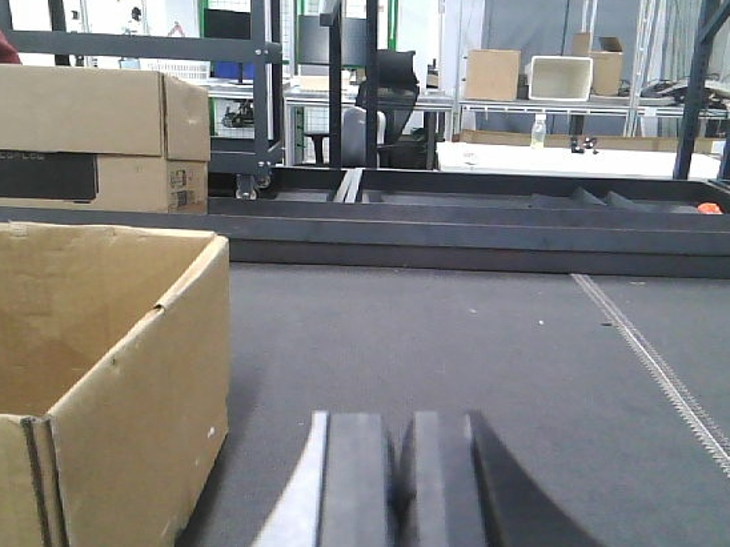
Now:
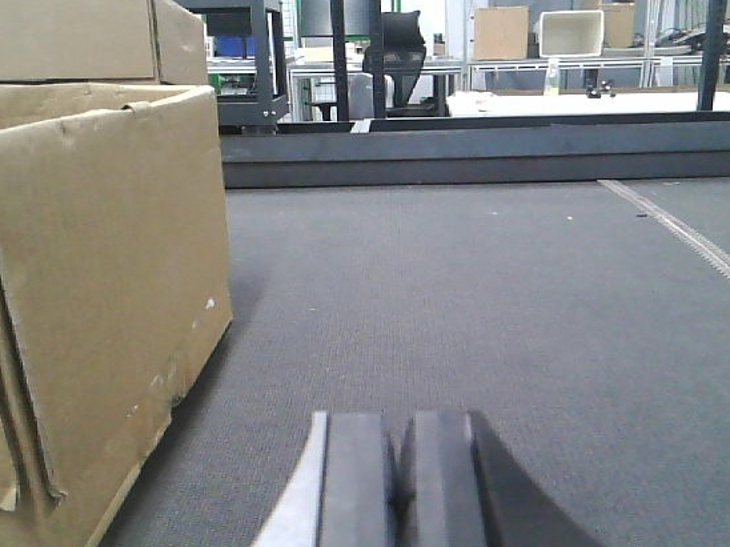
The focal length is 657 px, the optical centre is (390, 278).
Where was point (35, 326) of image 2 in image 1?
[84, 539]
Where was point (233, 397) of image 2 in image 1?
[229, 529]
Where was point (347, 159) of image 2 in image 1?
[338, 241]
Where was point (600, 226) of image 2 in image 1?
[568, 335]
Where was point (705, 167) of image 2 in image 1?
[670, 266]
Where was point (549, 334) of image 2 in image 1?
hidden
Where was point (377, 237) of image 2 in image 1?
[363, 334]
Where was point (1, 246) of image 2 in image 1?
[66, 489]
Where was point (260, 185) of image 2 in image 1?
[255, 260]
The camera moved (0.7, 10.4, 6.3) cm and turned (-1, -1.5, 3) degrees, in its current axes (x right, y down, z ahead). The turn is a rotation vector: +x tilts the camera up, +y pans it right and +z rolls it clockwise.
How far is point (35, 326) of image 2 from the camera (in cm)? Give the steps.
Match in image 1: (84, 539)
Lens distortion: small
Corrected for the turn = (84, 539) rotated by (1, 1.5, -3) degrees = (120, 538)
Shift in y = 538 − 326 = 212 px
Pixels from centre = 538 − 278 = 260 px
Depth = (focal length × move down − pixels from centre × move ahead) ÷ shift = (657 × 10.4 − 260 × 6.3) ÷ 212 = (6832.8 − 1638) ÷ 212 = 5194.8 ÷ 212 = 24.5 cm
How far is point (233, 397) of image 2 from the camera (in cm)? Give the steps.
Match in image 1: (229, 529)
Lens distortion: small
Corrected for the turn = (229, 529) rotated by (1, 1.5, -3) degrees = (261, 522)
Shift in y = 522 − 397 = 125 px
Pixels from centre = 522 − 278 = 244 px
Depth = (focal length × move down − pixels from centre × move ahead) ÷ shift = (657 × 10.4 − 244 × 6.3) ÷ 125 = (6832.8 − 1537.2) ÷ 125 = 5295.6 ÷ 125 = 42.4 cm
